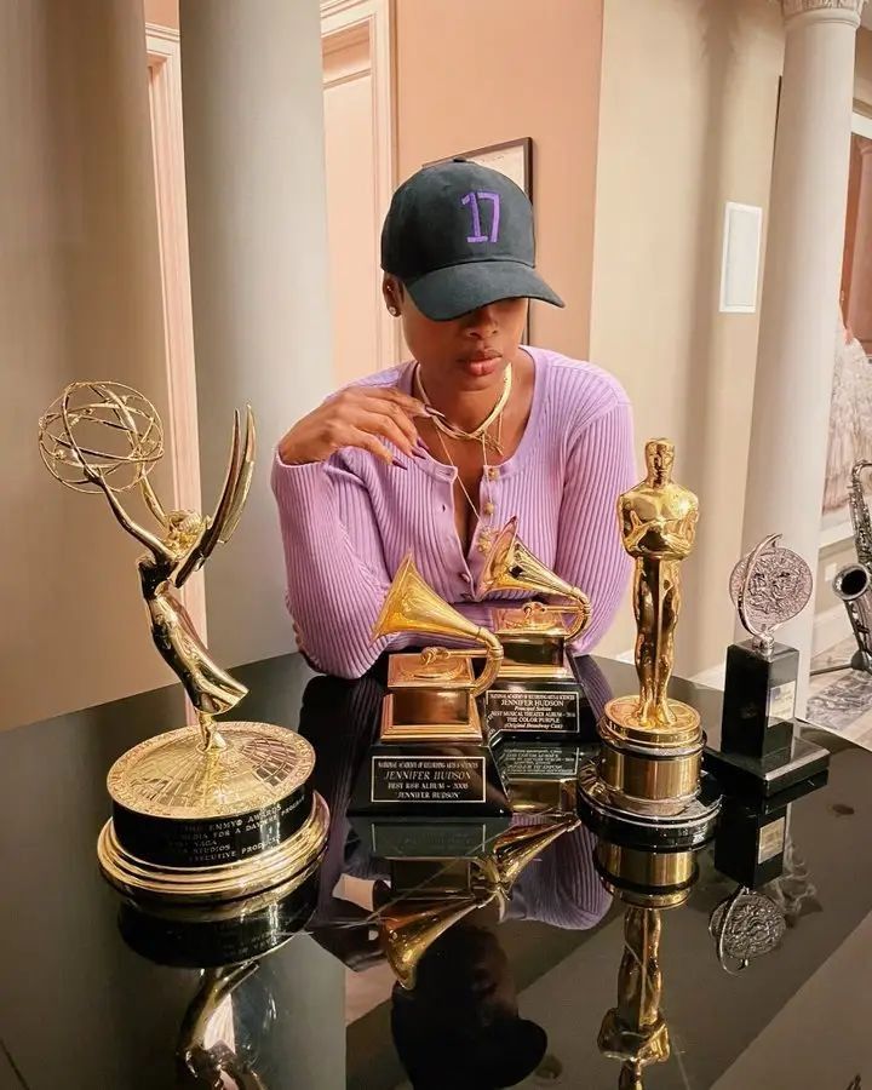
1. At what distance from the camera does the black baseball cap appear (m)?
1.36 m
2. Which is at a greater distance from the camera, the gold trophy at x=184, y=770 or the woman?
The woman
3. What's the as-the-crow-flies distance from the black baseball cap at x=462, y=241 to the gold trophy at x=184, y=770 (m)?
0.61 m
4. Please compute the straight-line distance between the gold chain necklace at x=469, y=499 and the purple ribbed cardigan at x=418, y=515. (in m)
0.07 m
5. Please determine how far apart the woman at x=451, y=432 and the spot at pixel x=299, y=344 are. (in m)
0.40 m
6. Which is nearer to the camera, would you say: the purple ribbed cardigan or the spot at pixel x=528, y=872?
The spot at pixel x=528, y=872
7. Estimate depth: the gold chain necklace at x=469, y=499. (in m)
1.59 m
